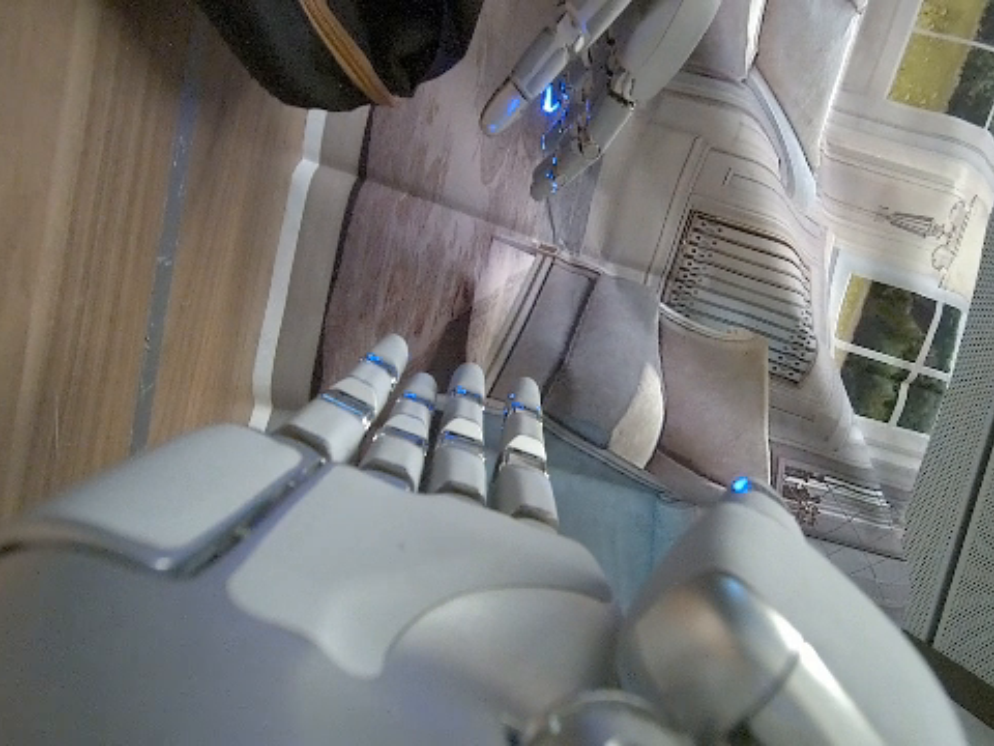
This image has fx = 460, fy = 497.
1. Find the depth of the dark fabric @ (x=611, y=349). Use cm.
The camera is 50.8 cm from the dark fabric @ (x=611, y=349).
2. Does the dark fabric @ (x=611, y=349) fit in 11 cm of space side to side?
Yep.
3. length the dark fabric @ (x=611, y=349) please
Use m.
0.176 m.
